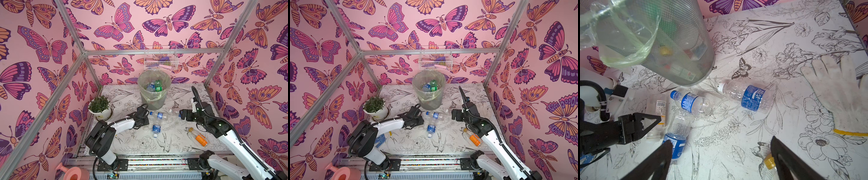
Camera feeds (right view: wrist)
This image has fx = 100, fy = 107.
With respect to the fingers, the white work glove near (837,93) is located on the right.
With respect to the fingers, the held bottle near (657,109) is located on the left.
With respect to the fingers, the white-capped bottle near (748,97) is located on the right.
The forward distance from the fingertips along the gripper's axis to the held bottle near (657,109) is 9.3 in.
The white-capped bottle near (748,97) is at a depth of 10.8 in.
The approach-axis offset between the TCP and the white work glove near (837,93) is 7.1 in.
